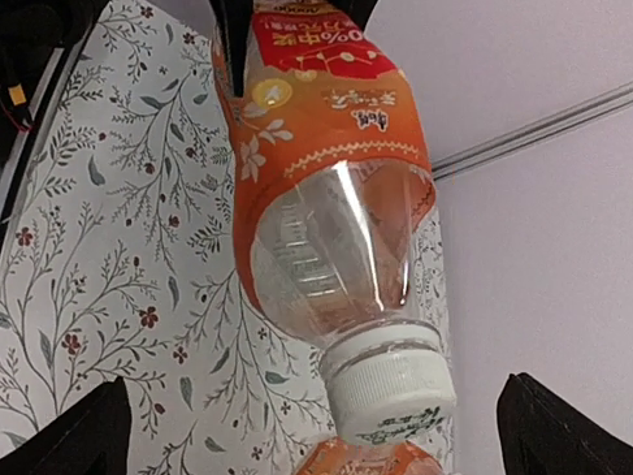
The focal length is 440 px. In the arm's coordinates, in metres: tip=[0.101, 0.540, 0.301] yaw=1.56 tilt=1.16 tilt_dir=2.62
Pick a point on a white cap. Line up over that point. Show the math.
White cap: at (391, 392)
Spot straight below the gripper: (314, 409)
Error right in the picture ≈ -0.001 m
Error up in the picture ≈ 0.003 m
Picture right, in the arm's axes = (cos(yaw), sin(yaw)) = (cos(1.56), sin(1.56)) = (0.011, 1.000)
Picture up, in the arm's axes = (-sin(yaw), cos(yaw)) = (-1.000, 0.011)
Move = error right × picture right + error up × picture up = -0.001 × (0.011, 1.000) + 0.003 × (-1.000, 0.011) = (-0.003, -0.001) m
New position = tip + move = (0.101, 0.540) + (-0.003, -0.001) = (0.098, 0.539) m
Distance to move = √((-0.003)² + (-0.001)²) = 0.003 m
Lined up before the move (within 0.02 m)? 0.003 < 0.02, so yes
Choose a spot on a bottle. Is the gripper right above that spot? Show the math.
Bottle: at (334, 194)
Spot straight below the gripper: (314, 409)
Error right in the picture ≈ -0.006 m (measured parallel to the ground, though from here the point appears right of the landing spot)
Error up in the picture ≈ 0.049 m
Picture right, in the arm's axes = (cos(yaw), sin(yaw)) = (cos(1.56), sin(1.56)) = (0.011, 1.000)
Picture up, in the arm's axes = (-sin(yaw), cos(yaw)) = (-1.000, 0.011)
Move = error right × picture right + error up × picture up = -0.006 × (0.011, 1.000) + 0.049 × (-1.000, 0.011) = (-0.049, -0.005) m
New position = tip + move = (0.101, 0.540) + (-0.049, -0.005) = (0.052, 0.535) m
Distance to move = √((-0.049)² + (-0.005)²) = 0.049 m
Lined up (within 0.02 m)? 0.049 ≥ 0.02, so no
